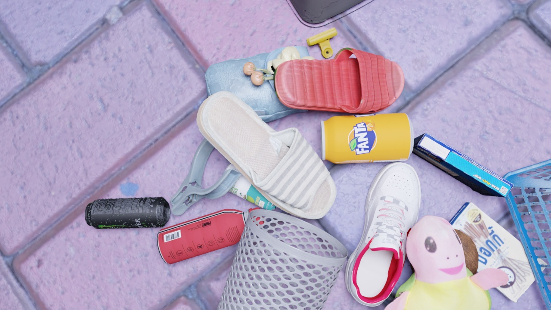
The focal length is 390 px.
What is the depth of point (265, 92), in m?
0.597
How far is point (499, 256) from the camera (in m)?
0.628
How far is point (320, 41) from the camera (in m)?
0.678
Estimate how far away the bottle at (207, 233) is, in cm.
66.7
